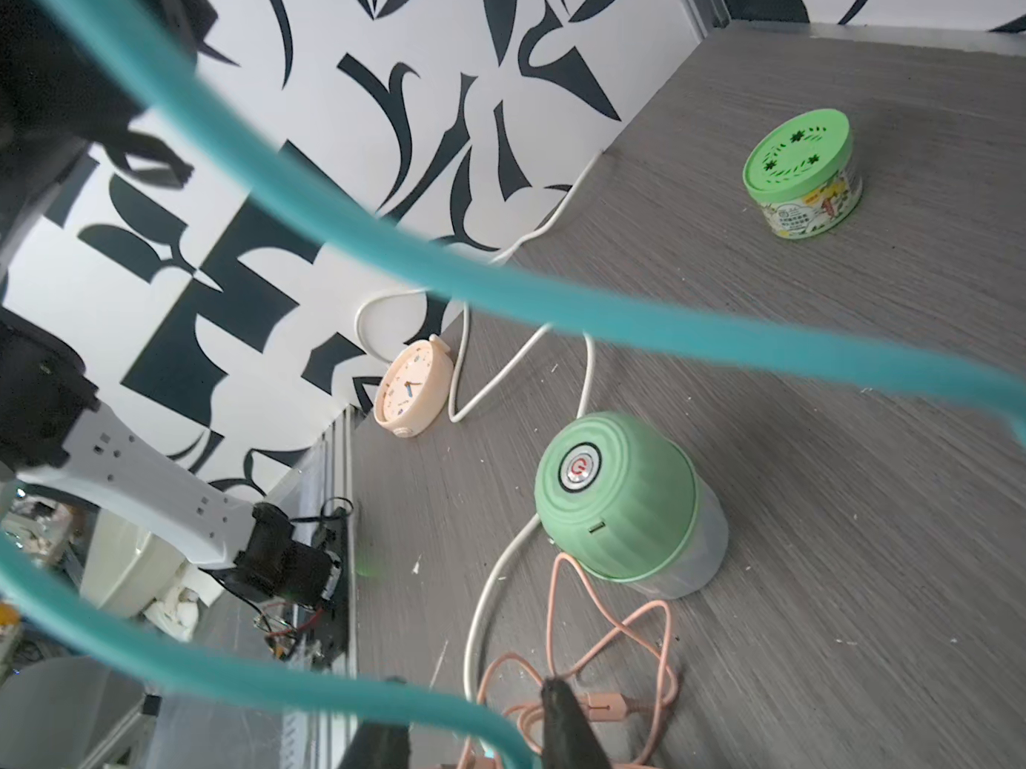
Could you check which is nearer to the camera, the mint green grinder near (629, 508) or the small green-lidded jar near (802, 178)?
the mint green grinder
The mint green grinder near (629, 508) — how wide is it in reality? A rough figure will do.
about 8 centimetres
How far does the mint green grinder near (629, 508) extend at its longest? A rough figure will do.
about 13 centimetres
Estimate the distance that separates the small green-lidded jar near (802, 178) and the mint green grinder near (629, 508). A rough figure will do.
about 26 centimetres
